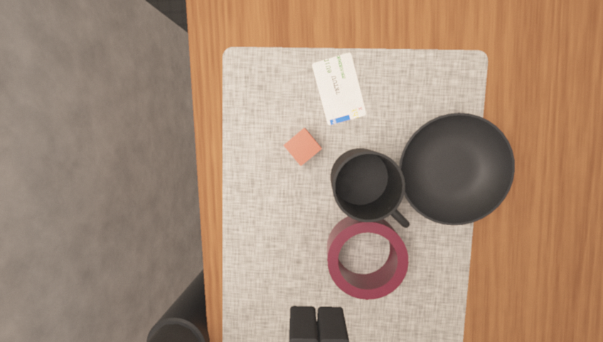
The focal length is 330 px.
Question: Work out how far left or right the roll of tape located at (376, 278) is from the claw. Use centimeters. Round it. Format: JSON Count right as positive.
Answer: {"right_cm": 10}

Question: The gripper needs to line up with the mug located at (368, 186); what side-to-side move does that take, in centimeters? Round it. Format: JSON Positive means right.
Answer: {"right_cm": 9}

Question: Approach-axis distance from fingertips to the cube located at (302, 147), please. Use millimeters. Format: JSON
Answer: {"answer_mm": 307}

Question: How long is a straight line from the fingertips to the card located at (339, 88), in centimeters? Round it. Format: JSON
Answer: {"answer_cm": 36}

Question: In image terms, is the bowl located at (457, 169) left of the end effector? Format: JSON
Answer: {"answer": false}

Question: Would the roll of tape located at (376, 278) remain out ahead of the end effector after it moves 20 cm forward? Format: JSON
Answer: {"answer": true}

